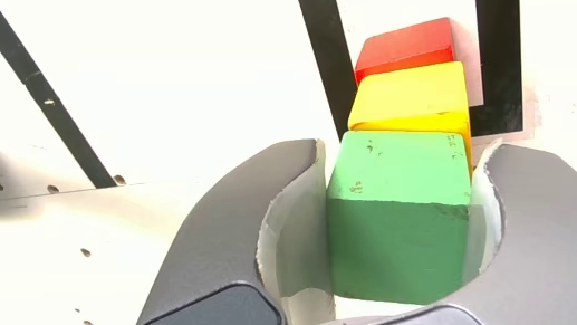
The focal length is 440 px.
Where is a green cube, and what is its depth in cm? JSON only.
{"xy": [402, 219], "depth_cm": 11.0}
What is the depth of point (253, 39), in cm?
22.4
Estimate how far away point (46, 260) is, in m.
0.39
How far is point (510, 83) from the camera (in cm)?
21.1
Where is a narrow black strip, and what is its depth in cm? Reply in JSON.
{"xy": [39, 95], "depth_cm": 27.5}
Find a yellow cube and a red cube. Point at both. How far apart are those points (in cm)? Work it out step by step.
Yellow cube: pixel (411, 102), depth ~ 15.0 cm
Red cube: pixel (409, 44), depth ~ 18.5 cm
Gap across the image ~ 3.2 cm
Depth gap = 18.5 - 15.0 = 3.5 cm
Distance = sqrt(gap across the image**2 + depth gap**2) = sqrt(3.2**2 + 3.5**2) = 4.7 cm
